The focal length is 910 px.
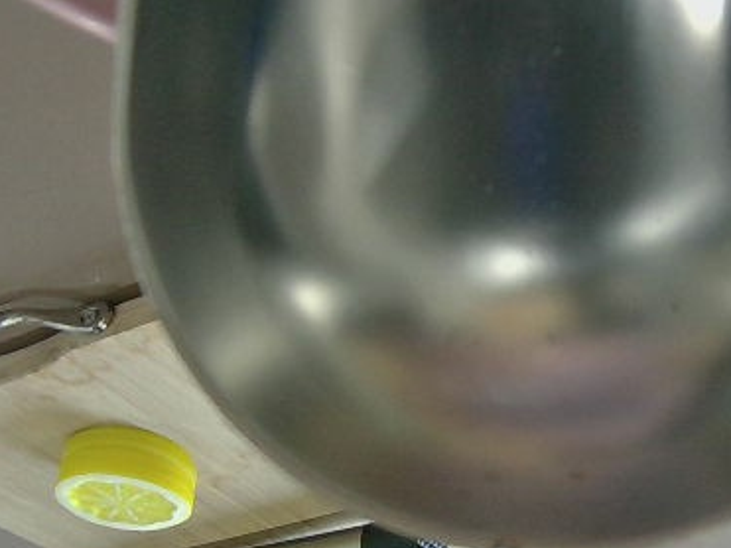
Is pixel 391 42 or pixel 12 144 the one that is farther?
pixel 12 144

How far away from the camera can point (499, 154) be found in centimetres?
11.3

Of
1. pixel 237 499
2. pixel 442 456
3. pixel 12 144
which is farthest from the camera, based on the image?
pixel 237 499

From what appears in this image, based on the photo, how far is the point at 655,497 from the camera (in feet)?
0.359

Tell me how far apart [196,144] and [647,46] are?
57 millimetres

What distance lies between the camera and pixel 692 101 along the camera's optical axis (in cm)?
11.2

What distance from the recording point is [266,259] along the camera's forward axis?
0.112 metres

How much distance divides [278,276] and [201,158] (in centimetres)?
1.7

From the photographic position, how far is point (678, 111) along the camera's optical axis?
112 millimetres

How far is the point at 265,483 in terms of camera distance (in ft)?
1.436

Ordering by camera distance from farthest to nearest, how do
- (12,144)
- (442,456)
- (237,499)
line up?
1. (237,499)
2. (12,144)
3. (442,456)

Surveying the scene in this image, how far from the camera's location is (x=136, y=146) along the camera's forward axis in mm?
111

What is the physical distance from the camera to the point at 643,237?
0.364 ft

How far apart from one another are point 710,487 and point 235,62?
79mm

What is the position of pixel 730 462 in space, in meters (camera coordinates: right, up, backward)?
(0.046, -0.024, -0.111)

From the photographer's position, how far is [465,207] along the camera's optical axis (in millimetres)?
113

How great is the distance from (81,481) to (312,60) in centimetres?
32.9

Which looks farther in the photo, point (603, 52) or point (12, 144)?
point (12, 144)

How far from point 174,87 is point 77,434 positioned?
12.87 inches

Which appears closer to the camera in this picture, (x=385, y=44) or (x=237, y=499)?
(x=385, y=44)

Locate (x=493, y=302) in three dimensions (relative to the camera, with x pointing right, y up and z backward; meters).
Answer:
(0.016, -0.004, -0.111)

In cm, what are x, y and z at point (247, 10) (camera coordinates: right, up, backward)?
(-1.4, 3.2, -11.5)

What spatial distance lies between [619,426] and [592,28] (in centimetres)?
5.0
